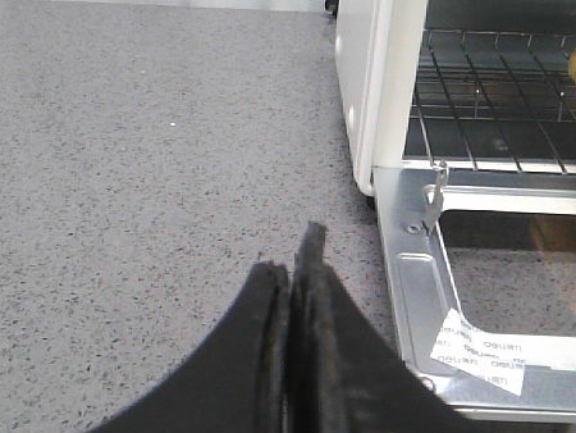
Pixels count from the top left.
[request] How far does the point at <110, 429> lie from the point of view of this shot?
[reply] 6.6 centimeters
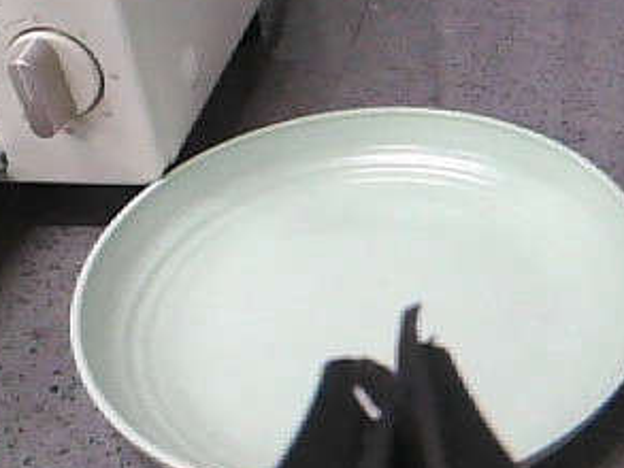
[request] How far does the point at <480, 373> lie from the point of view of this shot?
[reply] 34.5 centimeters
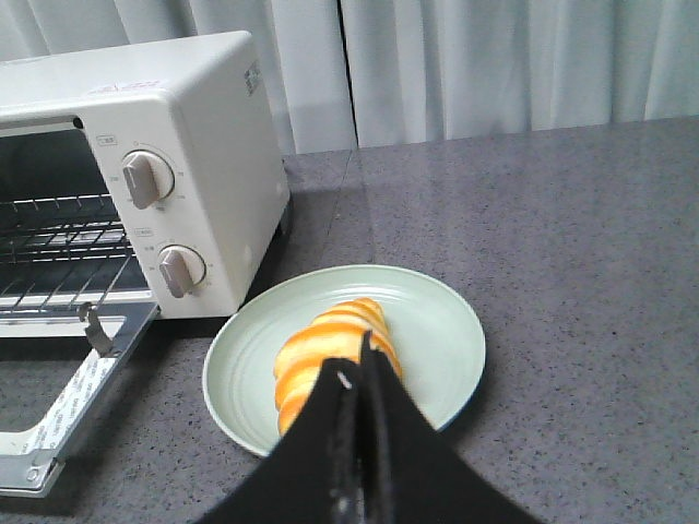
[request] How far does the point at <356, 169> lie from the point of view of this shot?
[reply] 69.7 centimeters
